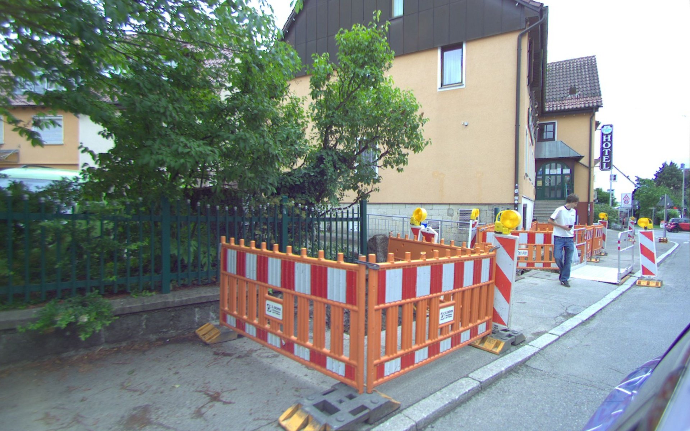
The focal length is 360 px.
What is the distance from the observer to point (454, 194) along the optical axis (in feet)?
38.7

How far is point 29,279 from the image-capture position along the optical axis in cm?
331

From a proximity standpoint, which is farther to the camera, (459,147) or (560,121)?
(560,121)

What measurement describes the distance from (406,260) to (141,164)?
3853 mm

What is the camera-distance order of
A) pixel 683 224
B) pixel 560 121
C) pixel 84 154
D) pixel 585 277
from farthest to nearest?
1. pixel 683 224
2. pixel 560 121
3. pixel 585 277
4. pixel 84 154

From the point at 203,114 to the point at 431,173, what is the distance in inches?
358

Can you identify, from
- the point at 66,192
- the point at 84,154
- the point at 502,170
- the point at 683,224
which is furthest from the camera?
the point at 683,224

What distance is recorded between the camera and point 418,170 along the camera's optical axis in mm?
12350

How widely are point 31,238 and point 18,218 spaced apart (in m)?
0.44

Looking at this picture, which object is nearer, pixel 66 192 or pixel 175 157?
pixel 175 157

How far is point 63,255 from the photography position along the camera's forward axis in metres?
3.58

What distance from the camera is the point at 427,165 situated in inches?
480

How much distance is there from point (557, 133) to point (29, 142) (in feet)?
81.2

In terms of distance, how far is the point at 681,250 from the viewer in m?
16.3

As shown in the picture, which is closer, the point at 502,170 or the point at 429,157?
the point at 502,170

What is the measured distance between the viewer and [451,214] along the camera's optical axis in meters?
11.9

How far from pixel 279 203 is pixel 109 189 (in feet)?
8.33

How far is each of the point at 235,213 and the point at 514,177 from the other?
9246 mm

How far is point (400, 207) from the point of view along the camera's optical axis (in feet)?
42.0

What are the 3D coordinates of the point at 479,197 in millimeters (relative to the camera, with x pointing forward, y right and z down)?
(11394, 4451, -426)

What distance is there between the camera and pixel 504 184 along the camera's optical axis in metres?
11.0

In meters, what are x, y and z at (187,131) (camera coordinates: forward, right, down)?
(4.62, -1.98, -0.99)

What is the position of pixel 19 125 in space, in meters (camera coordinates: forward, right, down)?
(4.78, -4.30, -1.10)
